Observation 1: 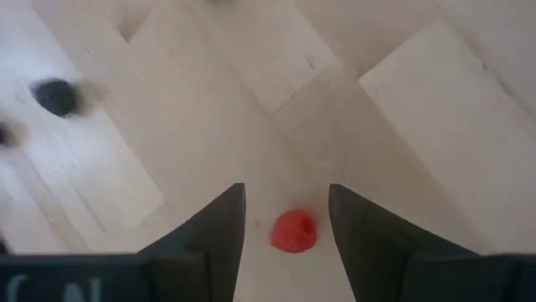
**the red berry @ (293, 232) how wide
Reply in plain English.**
The red berry @ (293, 232) measures 24mm across.

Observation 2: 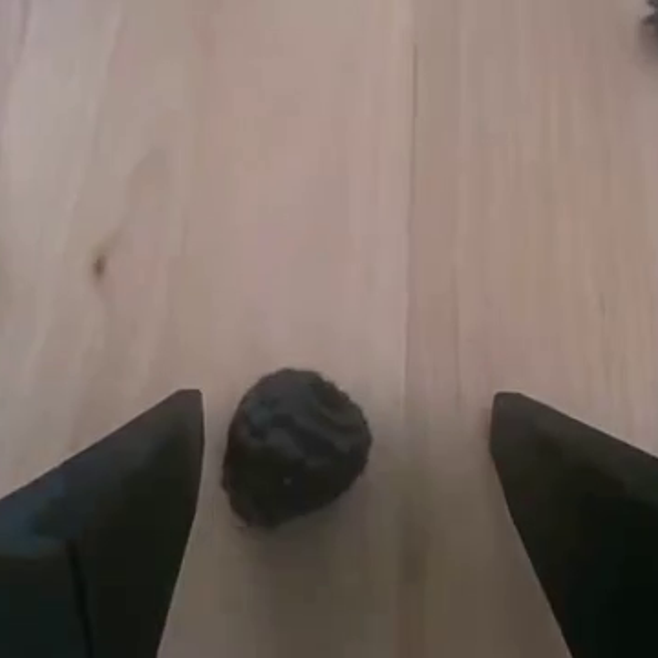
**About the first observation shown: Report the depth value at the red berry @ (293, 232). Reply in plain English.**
The camera depth at the red berry @ (293, 232) is 137mm.

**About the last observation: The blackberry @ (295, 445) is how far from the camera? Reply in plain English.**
The distance between the camera and the blackberry @ (295, 445) comes out to 95mm.

